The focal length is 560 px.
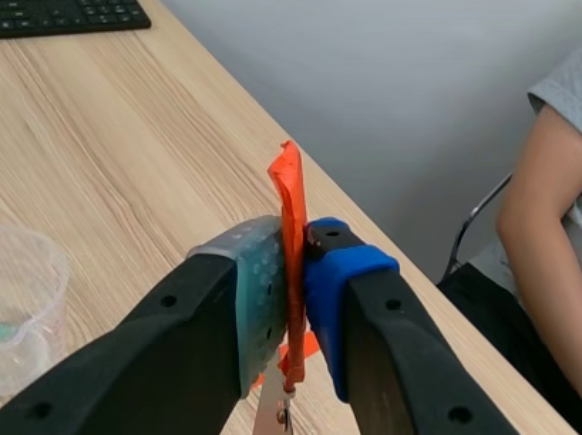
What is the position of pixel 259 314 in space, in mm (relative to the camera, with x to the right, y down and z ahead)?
(-6, 20, 113)

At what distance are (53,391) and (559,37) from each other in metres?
0.93

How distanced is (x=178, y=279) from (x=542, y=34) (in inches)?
34.89

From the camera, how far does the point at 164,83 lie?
2.256 feet

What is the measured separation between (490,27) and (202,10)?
44.2cm

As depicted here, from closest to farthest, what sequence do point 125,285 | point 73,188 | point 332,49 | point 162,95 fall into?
point 125,285
point 73,188
point 162,95
point 332,49

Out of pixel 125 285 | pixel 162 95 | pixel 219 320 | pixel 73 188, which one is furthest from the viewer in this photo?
pixel 162 95

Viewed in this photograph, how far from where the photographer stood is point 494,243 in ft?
2.78

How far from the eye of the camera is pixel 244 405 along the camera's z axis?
42.9 cm

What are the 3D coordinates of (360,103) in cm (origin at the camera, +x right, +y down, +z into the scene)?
(12.0, -19.7, 95.5)

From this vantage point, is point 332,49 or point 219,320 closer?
point 219,320

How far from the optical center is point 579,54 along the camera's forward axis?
28.41 inches

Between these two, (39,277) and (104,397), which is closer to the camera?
(104,397)

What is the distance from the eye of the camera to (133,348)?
0.08 m

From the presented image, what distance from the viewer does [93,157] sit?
22.73 inches

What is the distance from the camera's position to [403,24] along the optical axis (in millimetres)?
849

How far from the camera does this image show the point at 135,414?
0.07m

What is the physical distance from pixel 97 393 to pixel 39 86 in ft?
2.09

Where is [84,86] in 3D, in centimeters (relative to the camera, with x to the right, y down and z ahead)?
(-22.8, -14.7, 64.8)

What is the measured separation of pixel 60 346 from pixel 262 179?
0.27 m

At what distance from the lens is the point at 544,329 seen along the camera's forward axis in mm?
679

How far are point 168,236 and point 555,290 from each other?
0.47m

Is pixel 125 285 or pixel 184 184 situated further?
pixel 184 184
